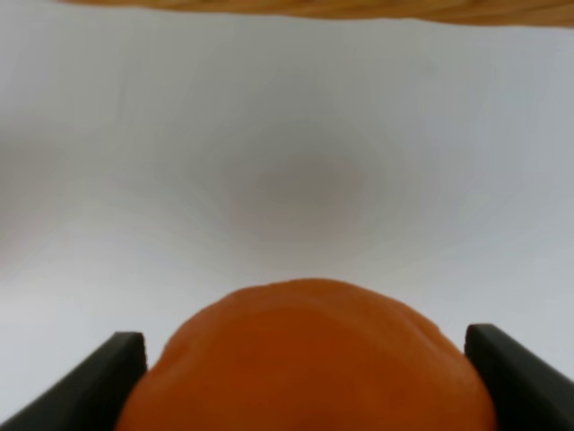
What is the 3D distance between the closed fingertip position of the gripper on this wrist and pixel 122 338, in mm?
42

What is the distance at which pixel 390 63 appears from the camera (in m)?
0.164

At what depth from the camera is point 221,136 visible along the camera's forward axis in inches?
6.55

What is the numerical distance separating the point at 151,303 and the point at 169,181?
0.042 meters

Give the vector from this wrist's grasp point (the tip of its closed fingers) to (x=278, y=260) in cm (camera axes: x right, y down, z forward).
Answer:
(-0.7, -1.7, 6.0)

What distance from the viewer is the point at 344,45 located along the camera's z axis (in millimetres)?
162

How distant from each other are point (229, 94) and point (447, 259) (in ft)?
0.296

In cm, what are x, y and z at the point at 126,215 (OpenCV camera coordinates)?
(-5.0, -0.1, 17.1)

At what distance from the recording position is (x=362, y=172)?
0.173 m

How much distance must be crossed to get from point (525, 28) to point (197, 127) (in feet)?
0.338

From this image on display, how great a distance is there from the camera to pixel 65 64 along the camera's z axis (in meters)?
0.158

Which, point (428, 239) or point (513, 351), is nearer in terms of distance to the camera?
point (513, 351)

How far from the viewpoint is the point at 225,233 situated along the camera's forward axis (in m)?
0.175

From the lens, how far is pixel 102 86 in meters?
0.160

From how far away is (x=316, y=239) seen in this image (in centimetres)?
17.8

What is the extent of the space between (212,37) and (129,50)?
2.4 cm

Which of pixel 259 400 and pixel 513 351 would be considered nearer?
pixel 259 400

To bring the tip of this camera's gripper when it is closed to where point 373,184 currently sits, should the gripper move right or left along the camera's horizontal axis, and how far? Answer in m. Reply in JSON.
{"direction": "right", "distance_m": 0.024}

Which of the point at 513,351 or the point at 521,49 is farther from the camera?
the point at 521,49

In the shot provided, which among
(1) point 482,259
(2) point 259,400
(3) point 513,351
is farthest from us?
(1) point 482,259

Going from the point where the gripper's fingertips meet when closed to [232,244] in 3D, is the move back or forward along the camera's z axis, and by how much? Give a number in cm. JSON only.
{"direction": "forward", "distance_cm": 5.7}

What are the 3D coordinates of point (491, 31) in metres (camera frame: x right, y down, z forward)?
(0.062, -0.056, 0.164)

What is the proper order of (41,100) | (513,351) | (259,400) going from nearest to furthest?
(259,400)
(513,351)
(41,100)

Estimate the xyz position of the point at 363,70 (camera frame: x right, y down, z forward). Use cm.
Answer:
(2.4, -4.5, 16.4)

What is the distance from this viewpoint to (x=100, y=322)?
181mm

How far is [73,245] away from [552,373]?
5.46 inches

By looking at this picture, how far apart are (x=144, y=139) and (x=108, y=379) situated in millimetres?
80
